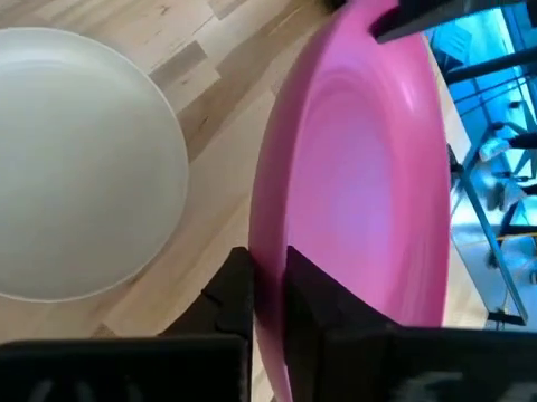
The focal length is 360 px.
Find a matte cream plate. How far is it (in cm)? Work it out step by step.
Pixel: (37, 158)
Endpoints: (36, 28), (36, 299)
Apparent size = 299 - 28 = 271 px
Physical size ≈ 20.5 cm
Distance from the camera = focal length · physical size / apparent size = 360 · 20.5 / 271 = 27.2 cm
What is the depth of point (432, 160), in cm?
20.7
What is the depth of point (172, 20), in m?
0.357
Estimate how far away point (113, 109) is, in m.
0.320
